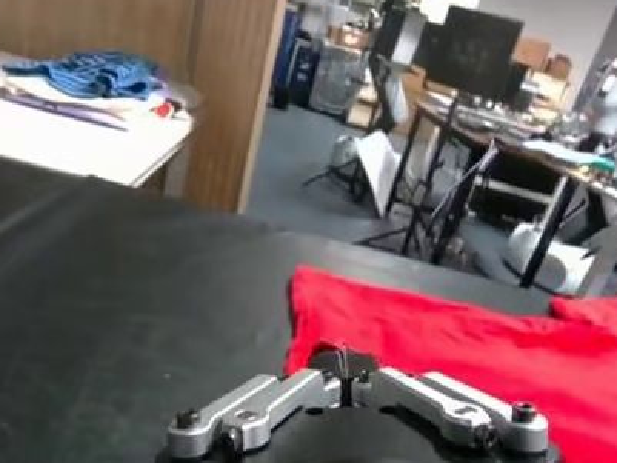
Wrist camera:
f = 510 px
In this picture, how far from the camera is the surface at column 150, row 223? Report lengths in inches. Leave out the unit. 20.7
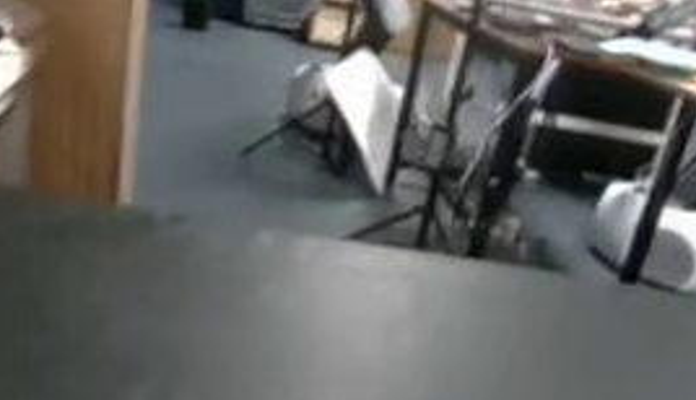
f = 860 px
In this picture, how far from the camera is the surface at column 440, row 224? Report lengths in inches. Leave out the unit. 100.7
